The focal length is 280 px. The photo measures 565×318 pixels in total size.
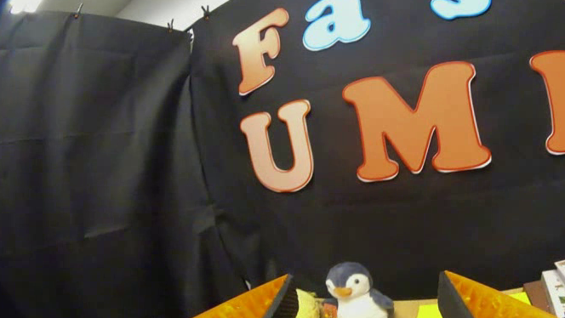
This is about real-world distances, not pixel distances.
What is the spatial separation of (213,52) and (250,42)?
0.818ft

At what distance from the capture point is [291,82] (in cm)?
90.5

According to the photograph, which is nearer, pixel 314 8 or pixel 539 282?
pixel 539 282

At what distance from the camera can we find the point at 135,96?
110.1cm

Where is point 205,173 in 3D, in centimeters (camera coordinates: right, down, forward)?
(-34.8, 6.8, 121.6)

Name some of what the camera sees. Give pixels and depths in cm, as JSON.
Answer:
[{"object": "toy penguin", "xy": [358, 303], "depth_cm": 54.3}]

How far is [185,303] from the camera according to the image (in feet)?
3.372

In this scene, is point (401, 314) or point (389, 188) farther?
point (389, 188)

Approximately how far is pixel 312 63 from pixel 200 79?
63.7 centimetres

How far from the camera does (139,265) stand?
0.932 meters

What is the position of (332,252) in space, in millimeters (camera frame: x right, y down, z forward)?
(155, 364, 893)

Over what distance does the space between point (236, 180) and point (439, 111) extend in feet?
2.772

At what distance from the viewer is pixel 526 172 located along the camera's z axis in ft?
1.596

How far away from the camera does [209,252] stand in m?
1.134

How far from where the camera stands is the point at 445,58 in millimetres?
586

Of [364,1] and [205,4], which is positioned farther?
[205,4]

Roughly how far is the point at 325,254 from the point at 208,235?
1.725 feet

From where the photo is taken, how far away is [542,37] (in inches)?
15.97
